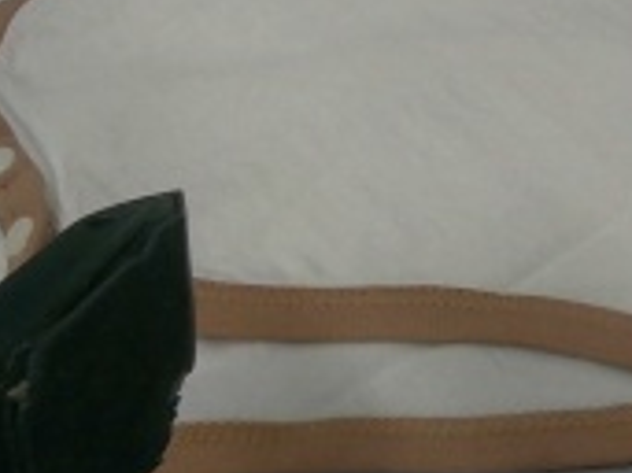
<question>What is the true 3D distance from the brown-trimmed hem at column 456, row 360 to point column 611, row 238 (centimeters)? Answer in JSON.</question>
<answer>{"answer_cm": 4.5}</answer>
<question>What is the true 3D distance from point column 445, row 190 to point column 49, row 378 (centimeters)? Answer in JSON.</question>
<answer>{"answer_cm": 12.3}</answer>
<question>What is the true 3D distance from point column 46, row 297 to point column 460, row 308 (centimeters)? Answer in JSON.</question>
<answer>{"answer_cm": 9.9}</answer>
